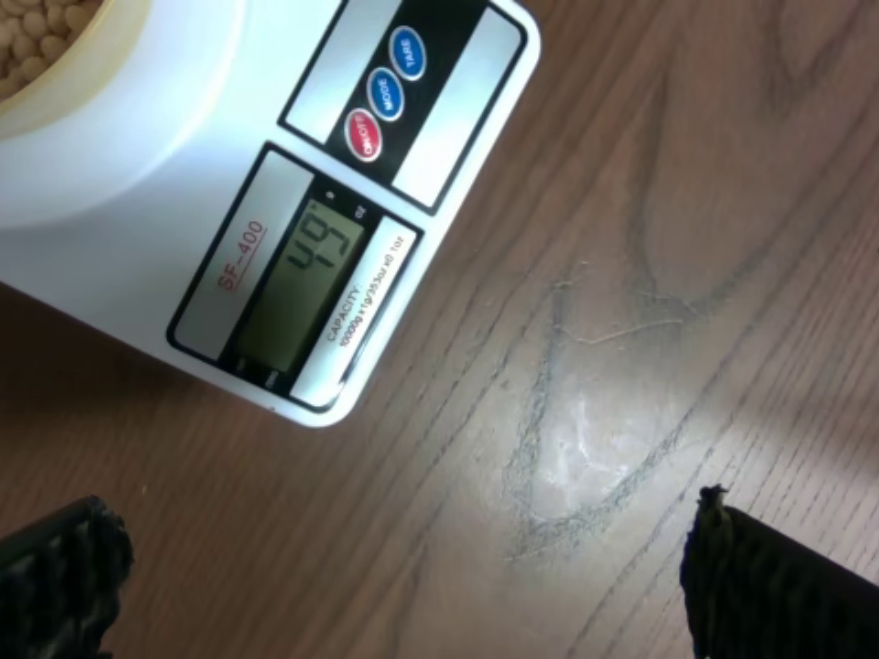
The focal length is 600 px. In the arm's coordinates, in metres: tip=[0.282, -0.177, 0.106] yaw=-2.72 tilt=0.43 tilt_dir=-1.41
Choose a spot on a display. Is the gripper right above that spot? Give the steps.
Display: pixel (319, 253)
Going straight down, the gripper lands at: (369, 412)
Error right in the picture ≈ -0.017 m
Error up in the picture ≈ 0.053 m
Picture right, in the arm's axes = (cos(yaw), sin(yaw)) = (cos(-2.72), sin(-2.72)) = (-0.912, -0.409)
Picture up, in the arm's axes = (-sin(yaw), cos(yaw)) = (0.409, -0.912)
Move = error right · picture right + error up · picture up = -0.017 · (-0.912, -0.409) + 0.053 · (0.409, -0.912) = (0.037, -0.041) m
New position = tip + move = (0.282, -0.177) + (0.037, -0.041) = (0.319, -0.218) m
Length of the move = √(0.037² + (-0.041)²) = 0.055 m
Lined up (within 0.02 m)? 0.055 ≥ 0.02, so no
